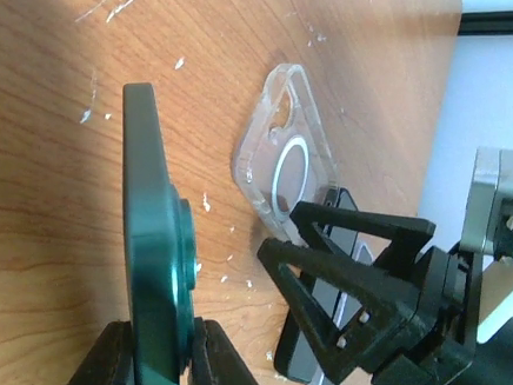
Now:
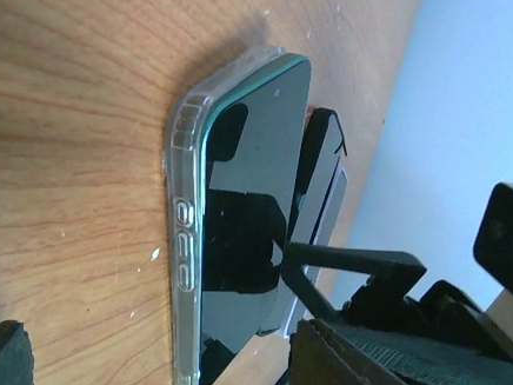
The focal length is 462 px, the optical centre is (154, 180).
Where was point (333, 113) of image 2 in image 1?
[345, 191]
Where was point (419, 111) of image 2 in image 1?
[450, 205]
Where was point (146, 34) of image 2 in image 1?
[196, 118]
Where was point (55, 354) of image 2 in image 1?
hidden
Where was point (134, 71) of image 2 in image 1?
[189, 138]
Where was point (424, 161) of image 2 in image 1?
hidden
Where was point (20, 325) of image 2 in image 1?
on the gripper
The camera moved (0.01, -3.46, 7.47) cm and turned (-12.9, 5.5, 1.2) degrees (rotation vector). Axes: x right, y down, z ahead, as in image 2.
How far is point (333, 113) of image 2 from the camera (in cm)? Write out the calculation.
In image 1: (345, 191)
Lens distortion: small
Corrected for the turn = (345, 191) rotated by (12.9, -5.5, -1.2) degrees = (297, 84)
Disparity in x = 297 - 333 = -36 px
Pixels from centre = 297 - 154 = 143 px
Depth = (focal length × move right - pixels from centre × move ahead) / disparity = (462 × 0.01 - 143 × 7.47) / (-36) = (4.62 - 1068.21) / (-36) = -1063.59 / (-36) = 29.5 cm
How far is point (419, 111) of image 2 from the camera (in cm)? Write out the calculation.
In image 1: (450, 205)
Lens distortion: small
Corrected for the turn = (450, 205) rotated by (12.9, -5.5, -1.2) degrees = (394, 96)
Disparity in x = 394 - 419 = -25 px
Pixels from centre = 394 - 154 = 240 px
Depth = (focal length × move right - pixels from centre × move ahead) / disparity = (462 × 0.01 - 240 × 7.47) / (-25) = (4.62 - 1792.8) / (-25) = -1788.18 / (-25) = 71.5 cm
